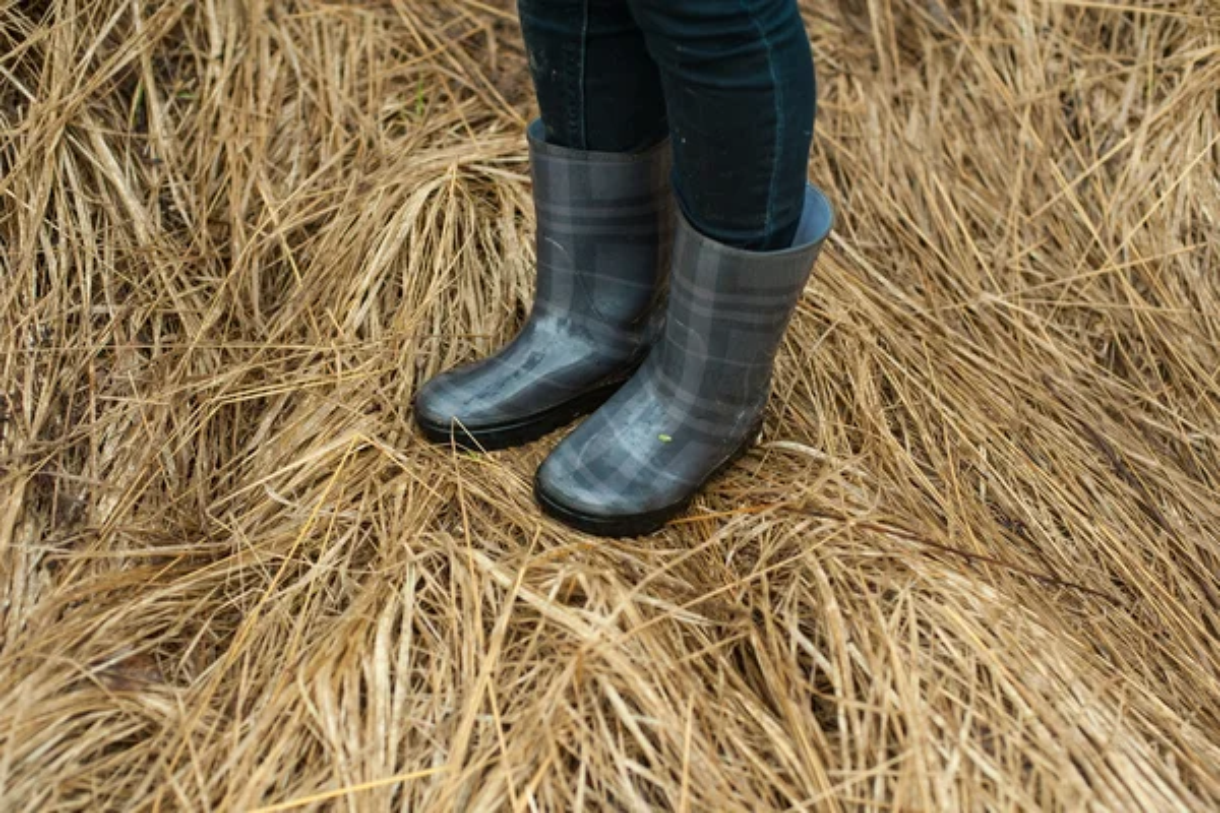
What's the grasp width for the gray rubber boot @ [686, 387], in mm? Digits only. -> 91
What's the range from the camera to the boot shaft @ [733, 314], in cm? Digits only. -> 112.1
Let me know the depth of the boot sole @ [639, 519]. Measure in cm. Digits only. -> 116.5
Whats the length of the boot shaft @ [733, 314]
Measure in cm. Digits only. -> 16.7
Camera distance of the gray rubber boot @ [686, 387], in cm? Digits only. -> 117.2
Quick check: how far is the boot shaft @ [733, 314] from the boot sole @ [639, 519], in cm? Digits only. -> 16.0
